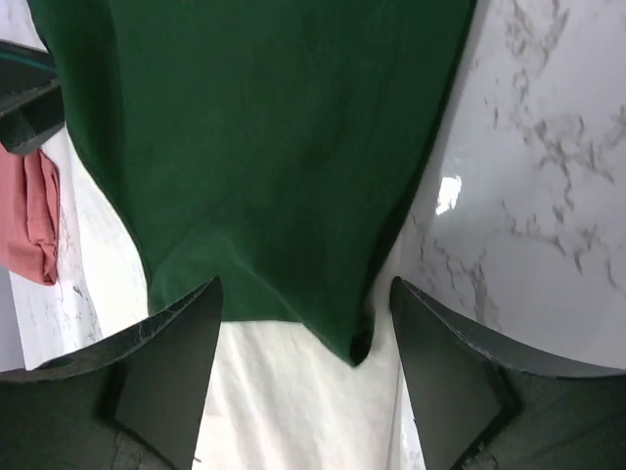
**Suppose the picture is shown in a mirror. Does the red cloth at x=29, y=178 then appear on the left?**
no

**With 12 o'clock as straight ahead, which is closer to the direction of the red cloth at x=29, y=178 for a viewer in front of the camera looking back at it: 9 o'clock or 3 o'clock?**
3 o'clock

